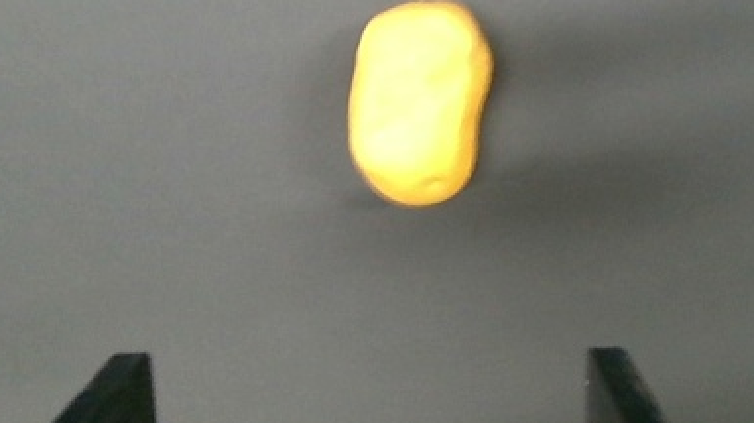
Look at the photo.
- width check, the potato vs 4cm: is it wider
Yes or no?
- Yes
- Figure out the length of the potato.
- 9.1cm
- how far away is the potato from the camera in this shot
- 32.4cm
